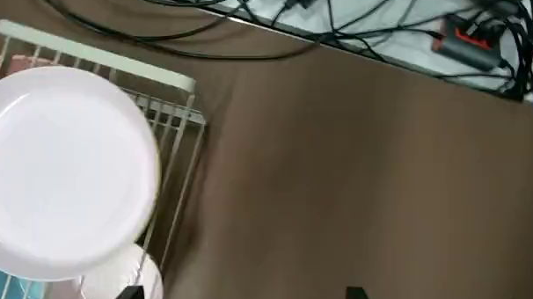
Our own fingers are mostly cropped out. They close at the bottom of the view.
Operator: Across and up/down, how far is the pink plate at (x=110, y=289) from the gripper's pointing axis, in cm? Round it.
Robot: Aligning the claw with the pink plate at (x=110, y=289) in gripper coordinates takes 17 cm to the left and 10 cm down.
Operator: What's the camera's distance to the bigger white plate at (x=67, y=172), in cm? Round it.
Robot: The bigger white plate at (x=67, y=172) sits about 30 cm away.
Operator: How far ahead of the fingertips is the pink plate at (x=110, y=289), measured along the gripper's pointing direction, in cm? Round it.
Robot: Still 22 cm.
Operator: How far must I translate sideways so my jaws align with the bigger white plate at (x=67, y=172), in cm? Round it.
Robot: Looks like 17 cm to the left.
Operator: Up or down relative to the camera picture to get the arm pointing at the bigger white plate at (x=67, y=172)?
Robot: That's a move up.
